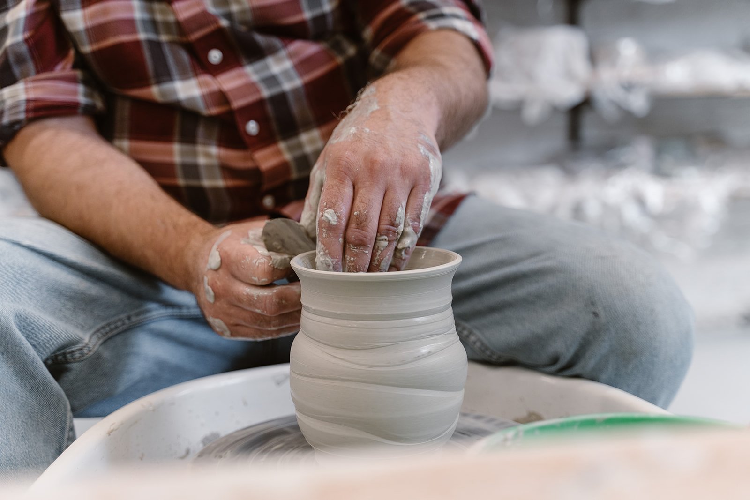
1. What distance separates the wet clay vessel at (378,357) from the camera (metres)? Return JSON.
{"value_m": 0.699}
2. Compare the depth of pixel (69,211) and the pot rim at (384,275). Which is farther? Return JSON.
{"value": "pixel (69,211)"}
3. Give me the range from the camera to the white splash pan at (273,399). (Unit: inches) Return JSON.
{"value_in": 35.0}
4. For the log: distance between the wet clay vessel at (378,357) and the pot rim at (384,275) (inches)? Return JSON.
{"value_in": 2.5}
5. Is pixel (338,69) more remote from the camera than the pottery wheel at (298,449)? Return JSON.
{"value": true}
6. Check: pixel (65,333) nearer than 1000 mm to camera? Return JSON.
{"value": true}
